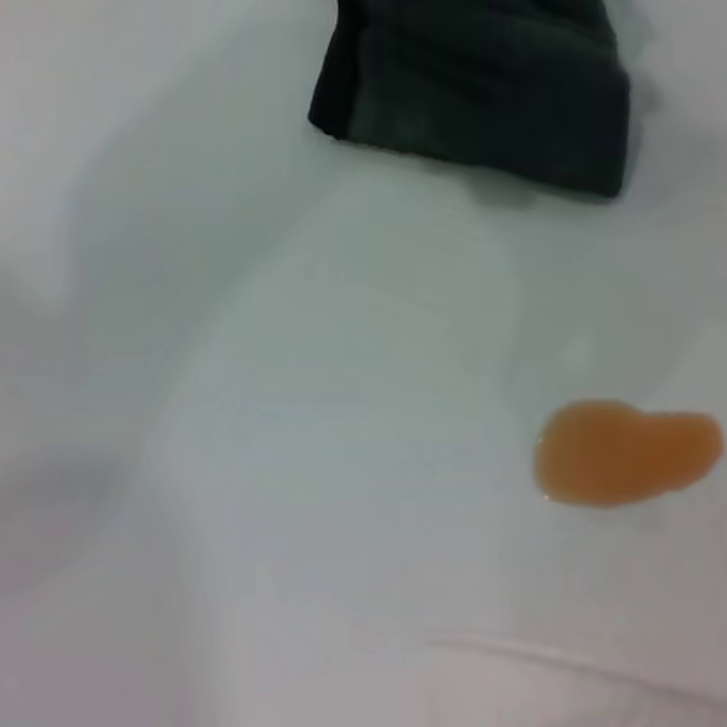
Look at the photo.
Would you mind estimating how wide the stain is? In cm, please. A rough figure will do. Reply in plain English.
For the stain, the width is 3 centimetres.
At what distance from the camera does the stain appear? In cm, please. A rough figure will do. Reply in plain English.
In camera coordinates, the stain has a depth of 29 centimetres.
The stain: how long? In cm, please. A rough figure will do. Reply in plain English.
The overall length of the stain works out to 5 centimetres.
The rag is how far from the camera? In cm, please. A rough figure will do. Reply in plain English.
The range from the camera to the rag is 34 centimetres.
